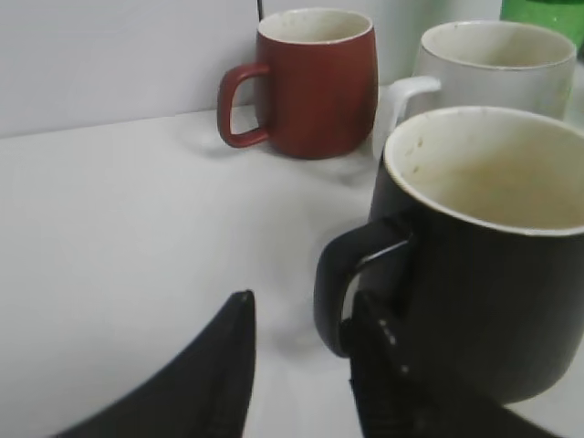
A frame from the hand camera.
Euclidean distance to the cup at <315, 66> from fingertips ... 7.8 inches
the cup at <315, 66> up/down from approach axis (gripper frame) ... 2.2 inches up
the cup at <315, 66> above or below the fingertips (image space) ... above
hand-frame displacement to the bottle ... 6.5 inches to the right, then 3.3 inches up, then 8.2 inches forward
